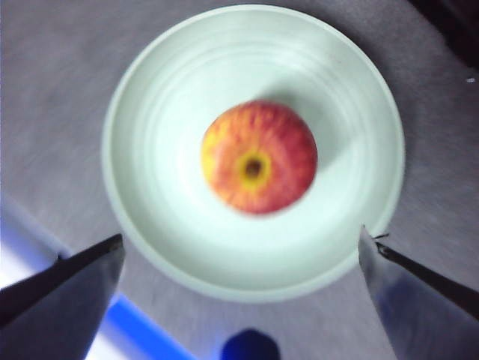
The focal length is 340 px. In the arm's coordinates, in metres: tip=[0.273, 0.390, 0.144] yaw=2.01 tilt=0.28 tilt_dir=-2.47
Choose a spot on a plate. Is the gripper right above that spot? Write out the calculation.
Plate: at (232, 55)
Going straight down, the gripper lands at: (251, 212)
Offset right in the image ≈ -0.016 m
Offset up in the image ≈ 0.099 m
Image right, in the arm's axes = (cos(yaw), sin(yaw)) = (cos(2.01), sin(2.01)) = (-0.425, 0.905)
Image up, in the arm's axes = (-sin(yaw), cos(yaw)) = (-0.905, -0.425)
Move = offset right * image right + offset up * image up = -0.016 * (-0.425, 0.905) + 0.099 * (-0.905, -0.425) = (-0.083, -0.057) m
New position = tip + move = (0.273, 0.390) + (-0.083, -0.057) = (0.190, 0.333) m
Length of the move = sqrt((-0.083)^2 + (-0.057)^2) = 0.101 m
Lined up (within 0.02 m)? 0.101 >= 0.02, so no
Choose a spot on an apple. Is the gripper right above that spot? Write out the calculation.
Apple: at (258, 148)
Going straight down, the gripper lands at: (251, 212)
Offset right in the image ≈ 0.004 m
Offset up in the image ≈ 0.037 m
Image right, in the arm's axes = (cos(yaw), sin(yaw)) = (cos(2.01), sin(2.01)) = (-0.425, 0.905)
Image up, in the arm's axes = (-sin(yaw), cos(yaw)) = (-0.905, -0.425)
Move = offset right * image right + offset up * image up = 0.004 * (-0.425, 0.905) + 0.037 * (-0.905, -0.425) = (-0.035, -0.012) m
New position = tip + move = (0.273, 0.390) + (-0.035, -0.012) = (0.238, 0.378) m
Length of the move = sqrt((-0.035)^2 + (-0.012)^2) = 0.037 m
Lined up (within 0.02 m)? 0.037 >= 0.02, so no
